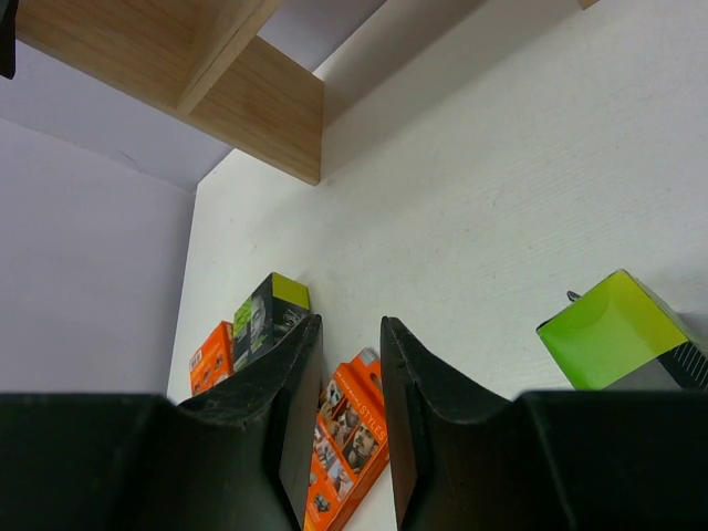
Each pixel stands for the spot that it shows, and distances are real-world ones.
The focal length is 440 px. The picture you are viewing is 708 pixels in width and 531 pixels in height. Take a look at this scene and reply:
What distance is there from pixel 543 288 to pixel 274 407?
0.312m

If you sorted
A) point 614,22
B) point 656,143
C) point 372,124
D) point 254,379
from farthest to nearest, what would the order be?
point 372,124
point 614,22
point 656,143
point 254,379

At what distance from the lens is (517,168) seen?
1.270 feet

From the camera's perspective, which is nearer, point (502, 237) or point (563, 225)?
point (563, 225)

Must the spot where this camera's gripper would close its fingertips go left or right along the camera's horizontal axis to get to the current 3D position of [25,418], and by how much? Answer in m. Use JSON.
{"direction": "left", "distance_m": 0.022}

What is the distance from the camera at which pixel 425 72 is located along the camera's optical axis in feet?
1.715

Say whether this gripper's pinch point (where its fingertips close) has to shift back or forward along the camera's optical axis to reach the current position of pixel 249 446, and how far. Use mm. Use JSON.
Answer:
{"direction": "back", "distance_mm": 96}

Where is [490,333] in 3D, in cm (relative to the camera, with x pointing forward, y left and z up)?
(36.0, -11.5, -5.8)

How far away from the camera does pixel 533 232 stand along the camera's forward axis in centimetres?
35.8

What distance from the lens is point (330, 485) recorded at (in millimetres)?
411

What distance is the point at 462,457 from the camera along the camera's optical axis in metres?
0.047

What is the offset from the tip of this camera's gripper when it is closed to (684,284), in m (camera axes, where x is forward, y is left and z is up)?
(0.121, -0.212, 0.006)

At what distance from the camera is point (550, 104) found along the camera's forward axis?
1.250 ft

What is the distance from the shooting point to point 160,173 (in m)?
0.996

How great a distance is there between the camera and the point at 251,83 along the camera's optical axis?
1.937 feet

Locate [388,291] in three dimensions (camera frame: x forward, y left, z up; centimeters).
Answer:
(46.3, -3.9, -2.9)

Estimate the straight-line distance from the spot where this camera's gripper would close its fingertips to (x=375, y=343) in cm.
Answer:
31.4

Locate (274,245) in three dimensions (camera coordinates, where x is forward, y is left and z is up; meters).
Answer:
(0.673, 0.119, 0.029)

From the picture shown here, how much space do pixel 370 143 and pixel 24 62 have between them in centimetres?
61.6

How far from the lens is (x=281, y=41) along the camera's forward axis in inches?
27.61

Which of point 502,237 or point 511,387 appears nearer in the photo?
point 511,387

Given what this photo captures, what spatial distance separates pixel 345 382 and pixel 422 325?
0.316 ft

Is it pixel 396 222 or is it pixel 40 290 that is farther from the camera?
pixel 40 290

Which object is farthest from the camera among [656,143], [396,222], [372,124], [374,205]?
[372,124]

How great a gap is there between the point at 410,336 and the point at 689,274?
0.812 feet

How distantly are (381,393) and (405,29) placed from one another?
0.471 meters

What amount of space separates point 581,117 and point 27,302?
0.872 m
